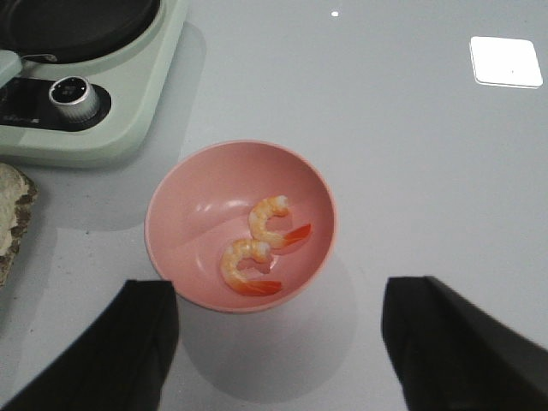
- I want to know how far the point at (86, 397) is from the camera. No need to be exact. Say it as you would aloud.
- Seventy-one millimetres
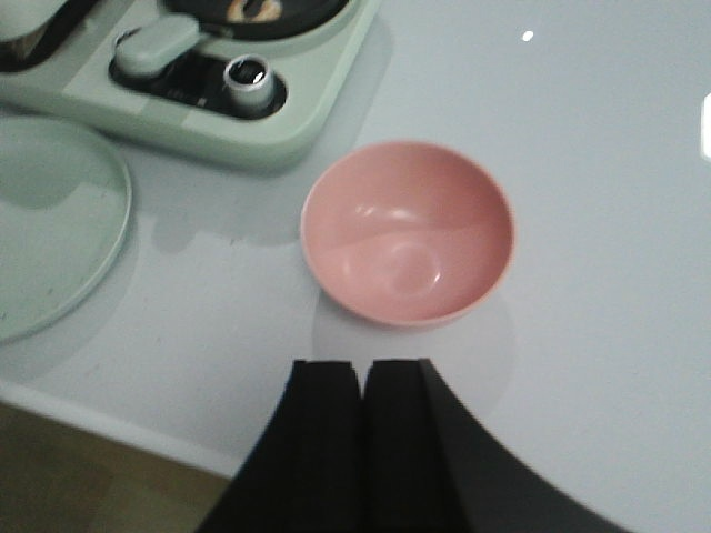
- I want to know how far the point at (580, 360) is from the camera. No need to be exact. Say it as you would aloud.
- Three hundred sixty millimetres
